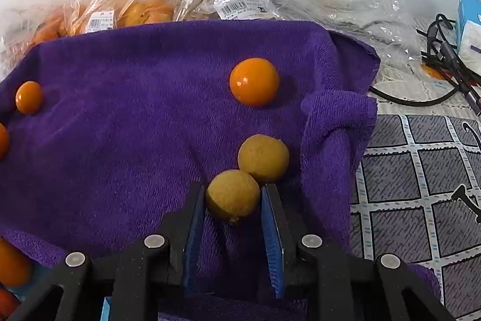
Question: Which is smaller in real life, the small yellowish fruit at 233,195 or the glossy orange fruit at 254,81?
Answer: The small yellowish fruit.

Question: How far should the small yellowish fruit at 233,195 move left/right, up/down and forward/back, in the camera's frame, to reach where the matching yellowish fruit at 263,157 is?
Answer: 15 mm right; 14 mm up; 21 mm forward.

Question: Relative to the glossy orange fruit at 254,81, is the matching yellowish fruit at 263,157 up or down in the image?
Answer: Down.

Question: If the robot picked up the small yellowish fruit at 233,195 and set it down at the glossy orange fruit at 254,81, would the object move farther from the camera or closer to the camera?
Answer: Farther.

